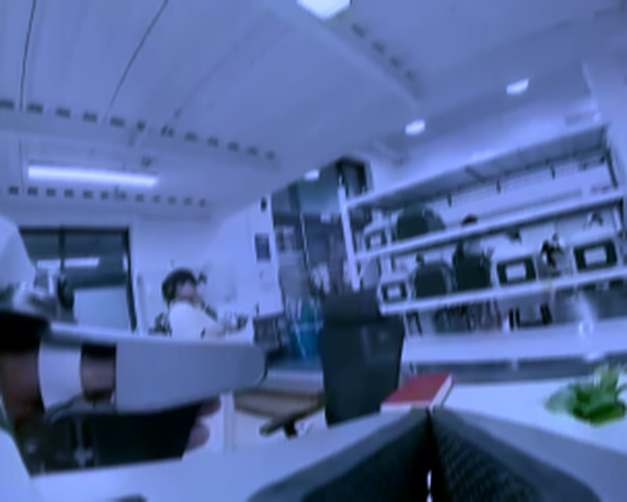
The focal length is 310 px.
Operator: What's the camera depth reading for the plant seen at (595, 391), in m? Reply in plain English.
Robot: 0.38 meters or so.
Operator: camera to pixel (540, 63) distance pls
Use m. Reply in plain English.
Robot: Looks like 1.77 meters.
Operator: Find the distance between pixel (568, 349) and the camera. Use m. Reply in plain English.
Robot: The camera is 1.32 meters from pixel (568, 349).
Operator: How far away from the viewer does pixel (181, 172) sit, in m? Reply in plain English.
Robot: Close to 3.93 meters.
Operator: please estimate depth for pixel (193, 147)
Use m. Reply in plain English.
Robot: Maybe 3.27 meters.
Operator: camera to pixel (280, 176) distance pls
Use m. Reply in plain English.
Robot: It's 4.14 meters away.
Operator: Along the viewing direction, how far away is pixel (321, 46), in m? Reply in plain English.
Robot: Roughly 2.11 meters.
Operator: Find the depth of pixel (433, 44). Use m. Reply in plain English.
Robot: It's 2.06 meters away.
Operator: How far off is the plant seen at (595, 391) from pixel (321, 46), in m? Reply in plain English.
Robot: 2.53 meters
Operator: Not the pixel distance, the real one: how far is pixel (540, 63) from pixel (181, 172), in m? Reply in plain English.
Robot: That's roughly 3.99 meters.
